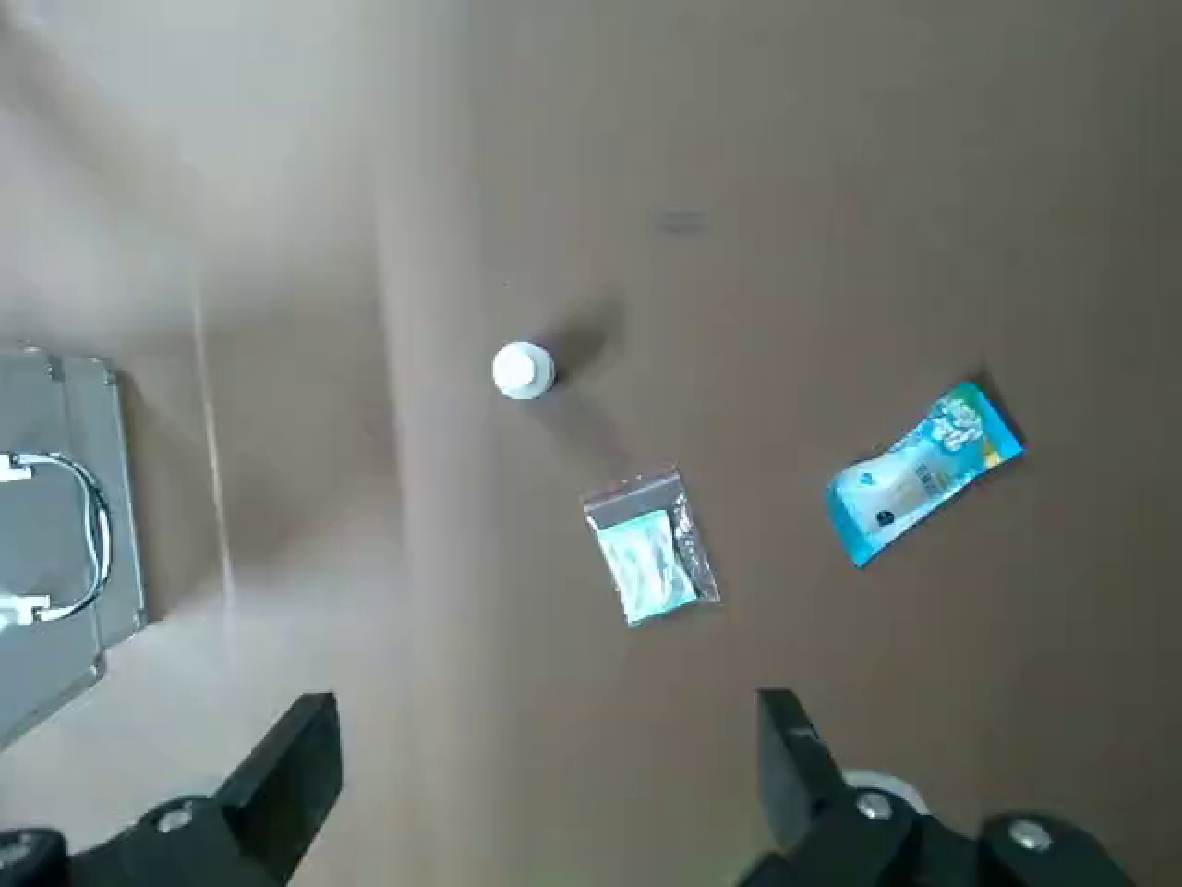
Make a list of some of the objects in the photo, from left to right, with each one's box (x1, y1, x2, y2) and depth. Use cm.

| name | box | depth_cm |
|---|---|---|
| gray metal case | [0, 349, 144, 747] | 57.6 |
| white bottle | [491, 342, 556, 401] | 54.4 |
| clear plastic bag | [584, 469, 720, 626] | 64.0 |
| blue snack packet | [827, 383, 1023, 567] | 61.9 |

